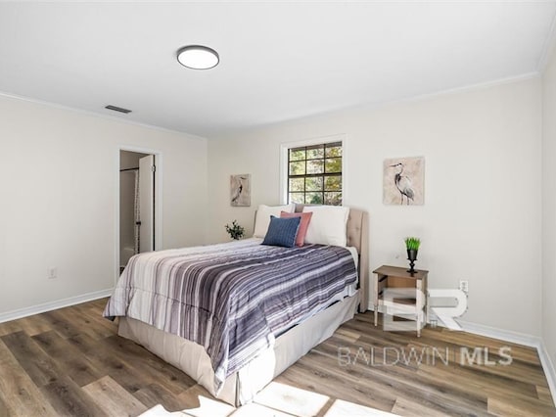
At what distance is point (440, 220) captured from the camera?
10.6 ft

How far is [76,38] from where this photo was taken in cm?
211

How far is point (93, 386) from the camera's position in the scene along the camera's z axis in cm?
206

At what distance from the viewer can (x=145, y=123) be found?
4420 mm

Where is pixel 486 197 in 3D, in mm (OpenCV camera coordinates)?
(1932, -105, 2990)

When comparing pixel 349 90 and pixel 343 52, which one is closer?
pixel 343 52

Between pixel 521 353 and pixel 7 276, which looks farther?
pixel 7 276

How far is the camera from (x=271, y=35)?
84.0 inches

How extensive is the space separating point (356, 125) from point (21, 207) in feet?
12.8

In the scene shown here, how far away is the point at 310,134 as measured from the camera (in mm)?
4194

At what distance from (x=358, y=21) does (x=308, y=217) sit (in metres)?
2.08

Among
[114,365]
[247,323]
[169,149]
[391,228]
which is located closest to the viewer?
[247,323]

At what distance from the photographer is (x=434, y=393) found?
207 cm

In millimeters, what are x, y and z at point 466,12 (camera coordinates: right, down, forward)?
(1125, -1175, 1917)

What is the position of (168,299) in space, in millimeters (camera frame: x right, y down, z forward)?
(-813, 673, 2286)

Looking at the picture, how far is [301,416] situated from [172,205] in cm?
383

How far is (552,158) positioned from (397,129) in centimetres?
143

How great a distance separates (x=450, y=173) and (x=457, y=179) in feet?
0.28

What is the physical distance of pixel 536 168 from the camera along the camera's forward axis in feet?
9.10

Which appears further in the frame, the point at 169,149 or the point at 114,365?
the point at 169,149

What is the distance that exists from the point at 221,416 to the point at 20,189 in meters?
3.23

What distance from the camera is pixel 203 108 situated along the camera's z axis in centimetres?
371

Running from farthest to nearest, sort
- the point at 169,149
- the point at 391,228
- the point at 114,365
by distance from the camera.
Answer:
the point at 169,149 → the point at 391,228 → the point at 114,365
